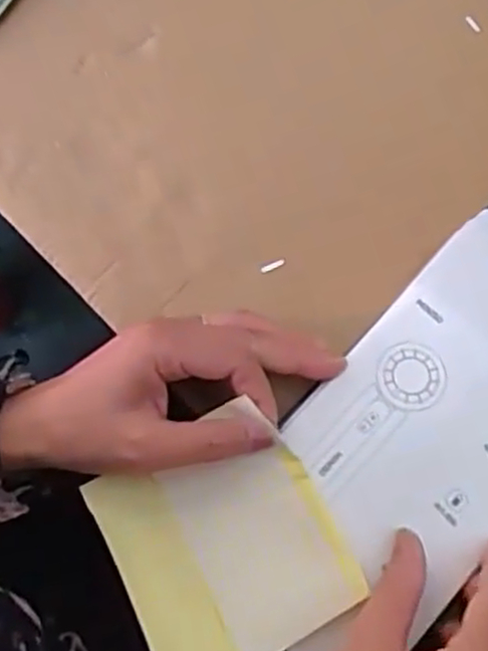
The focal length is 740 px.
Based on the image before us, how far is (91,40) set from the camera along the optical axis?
0.542 meters

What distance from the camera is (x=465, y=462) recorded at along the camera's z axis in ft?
1.342

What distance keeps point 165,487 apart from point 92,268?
154mm

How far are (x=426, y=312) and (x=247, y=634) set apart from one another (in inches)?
7.69

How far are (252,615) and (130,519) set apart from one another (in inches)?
3.02

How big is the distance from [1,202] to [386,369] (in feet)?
0.917

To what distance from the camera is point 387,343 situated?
16.78 inches

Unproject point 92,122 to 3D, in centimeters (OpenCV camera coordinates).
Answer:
(-10.7, -14.3, 51.0)

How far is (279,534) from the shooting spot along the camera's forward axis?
0.392 m

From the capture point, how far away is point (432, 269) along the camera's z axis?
17.62 inches

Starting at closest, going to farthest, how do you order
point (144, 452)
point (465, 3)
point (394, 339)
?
point (144, 452) → point (394, 339) → point (465, 3)

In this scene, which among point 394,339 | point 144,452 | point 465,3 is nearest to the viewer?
point 144,452

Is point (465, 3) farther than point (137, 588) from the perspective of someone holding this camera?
Yes

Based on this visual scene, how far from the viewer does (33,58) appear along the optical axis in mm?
540

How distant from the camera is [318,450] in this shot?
0.412m

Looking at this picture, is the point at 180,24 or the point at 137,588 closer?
the point at 137,588

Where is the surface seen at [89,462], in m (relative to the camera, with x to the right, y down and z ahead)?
(-0.078, 0.068, 0.388)

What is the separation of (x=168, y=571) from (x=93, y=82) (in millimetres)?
340

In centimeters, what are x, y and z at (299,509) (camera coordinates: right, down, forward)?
(2.9, 9.3, 39.4)

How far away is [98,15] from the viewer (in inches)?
21.85

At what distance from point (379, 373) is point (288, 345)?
0.177ft

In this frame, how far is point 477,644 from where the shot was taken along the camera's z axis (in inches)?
13.14
